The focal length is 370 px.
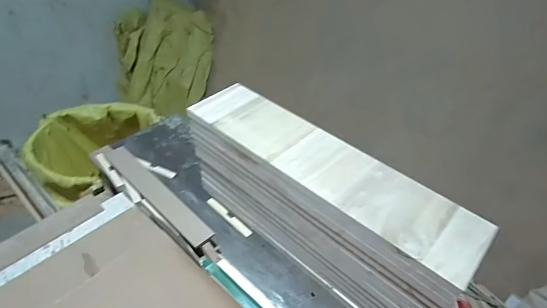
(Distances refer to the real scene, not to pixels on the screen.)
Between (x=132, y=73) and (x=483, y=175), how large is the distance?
1.965 meters

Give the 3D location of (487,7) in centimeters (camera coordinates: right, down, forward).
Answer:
(93.2, -63.6, 160.2)

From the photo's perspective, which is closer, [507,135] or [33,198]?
[33,198]

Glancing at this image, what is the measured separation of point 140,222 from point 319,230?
1.288ft

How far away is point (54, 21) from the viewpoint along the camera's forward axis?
207.2 centimetres

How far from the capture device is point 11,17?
6.239 ft

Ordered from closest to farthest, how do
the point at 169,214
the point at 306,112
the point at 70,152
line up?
the point at 169,214, the point at 70,152, the point at 306,112

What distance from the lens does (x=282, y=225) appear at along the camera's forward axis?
2.355ft

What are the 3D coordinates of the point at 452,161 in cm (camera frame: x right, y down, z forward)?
(87.7, 3.8, 180.8)

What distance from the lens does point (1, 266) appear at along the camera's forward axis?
71.0 cm

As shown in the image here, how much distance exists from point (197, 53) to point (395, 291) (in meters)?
2.010

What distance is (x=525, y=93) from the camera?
167.2cm

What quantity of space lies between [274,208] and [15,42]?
199.8 centimetres

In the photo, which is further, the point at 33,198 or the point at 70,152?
the point at 70,152

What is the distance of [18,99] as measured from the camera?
82.79 inches

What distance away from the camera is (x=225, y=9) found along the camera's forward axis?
208.6 cm

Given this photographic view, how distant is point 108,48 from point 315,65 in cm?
137.3

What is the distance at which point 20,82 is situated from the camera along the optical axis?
207.9cm

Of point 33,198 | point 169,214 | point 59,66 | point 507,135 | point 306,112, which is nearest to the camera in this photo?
point 169,214

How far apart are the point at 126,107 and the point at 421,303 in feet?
3.675

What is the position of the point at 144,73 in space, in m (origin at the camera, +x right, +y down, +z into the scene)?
(-0.761, -0.475, 2.168)

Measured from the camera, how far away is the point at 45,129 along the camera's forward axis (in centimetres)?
123.5

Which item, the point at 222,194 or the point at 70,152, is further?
the point at 70,152
